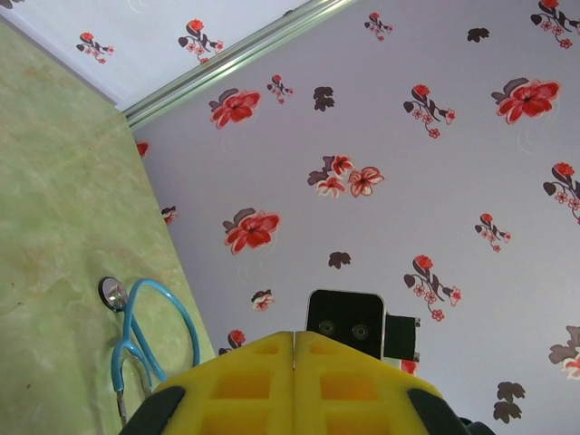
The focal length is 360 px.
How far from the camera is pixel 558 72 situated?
66.7 centimetres

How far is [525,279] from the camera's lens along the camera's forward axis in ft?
1.995

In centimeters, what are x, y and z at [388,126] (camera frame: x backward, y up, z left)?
(-70.6, 18.0, -19.5)

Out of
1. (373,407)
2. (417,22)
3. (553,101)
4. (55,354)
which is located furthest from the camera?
(417,22)

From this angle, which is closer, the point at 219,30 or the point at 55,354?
the point at 55,354

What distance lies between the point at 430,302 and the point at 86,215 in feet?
1.846

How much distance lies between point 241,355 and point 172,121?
0.805m

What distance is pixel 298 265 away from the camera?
68.4 cm

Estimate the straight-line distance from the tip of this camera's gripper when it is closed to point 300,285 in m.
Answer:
0.590

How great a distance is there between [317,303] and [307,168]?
1.776 ft

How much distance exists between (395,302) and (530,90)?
477mm

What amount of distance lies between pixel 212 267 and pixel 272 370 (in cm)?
66.3

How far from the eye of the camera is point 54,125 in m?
0.496

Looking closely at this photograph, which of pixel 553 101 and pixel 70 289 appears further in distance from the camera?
pixel 553 101

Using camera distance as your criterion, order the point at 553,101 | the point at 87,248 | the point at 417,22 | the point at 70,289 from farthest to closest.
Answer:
the point at 417,22 > the point at 553,101 > the point at 87,248 > the point at 70,289

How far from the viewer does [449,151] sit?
2.213ft

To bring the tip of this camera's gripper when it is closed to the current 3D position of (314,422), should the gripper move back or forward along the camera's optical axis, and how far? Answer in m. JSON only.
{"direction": "back", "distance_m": 0.041}

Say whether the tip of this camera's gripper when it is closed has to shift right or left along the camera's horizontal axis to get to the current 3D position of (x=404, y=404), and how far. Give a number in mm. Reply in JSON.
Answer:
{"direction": "right", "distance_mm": 18}

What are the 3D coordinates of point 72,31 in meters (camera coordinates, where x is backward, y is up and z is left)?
(-0.588, 0.310, 0.362)

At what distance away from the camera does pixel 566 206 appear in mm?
618

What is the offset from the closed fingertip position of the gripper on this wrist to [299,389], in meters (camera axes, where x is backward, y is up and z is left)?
(0.032, -0.001, -0.001)

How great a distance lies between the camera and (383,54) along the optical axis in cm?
73.7

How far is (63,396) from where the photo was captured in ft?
1.008

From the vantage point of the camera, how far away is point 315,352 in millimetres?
79

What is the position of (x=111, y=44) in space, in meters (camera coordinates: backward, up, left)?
(-0.640, 0.313, 0.323)

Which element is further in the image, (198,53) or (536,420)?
(198,53)

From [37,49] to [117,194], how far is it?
10.27 inches
